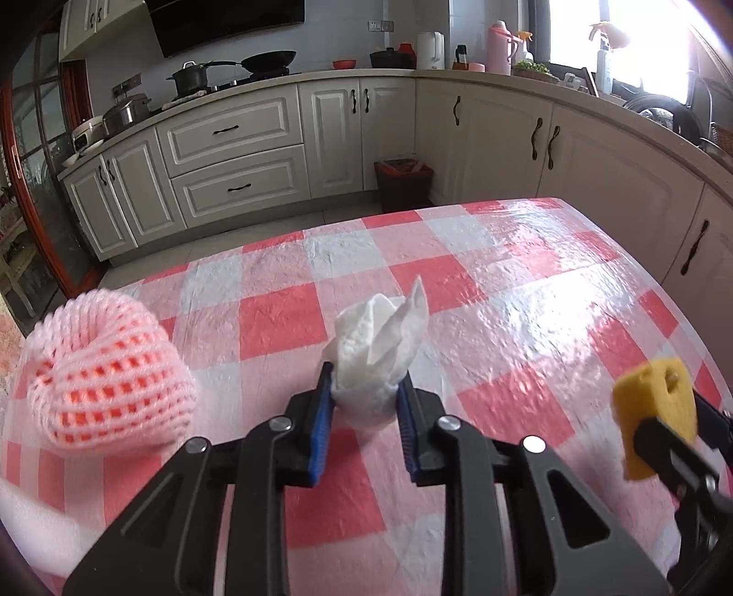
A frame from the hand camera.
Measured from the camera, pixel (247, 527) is 41 mm away.
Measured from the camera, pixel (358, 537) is 91 mm away.
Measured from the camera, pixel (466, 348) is 162 mm away.
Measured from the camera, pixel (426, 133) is 1200 mm away.
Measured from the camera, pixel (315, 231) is 251 mm away.
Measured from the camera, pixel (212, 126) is 1020 mm away.
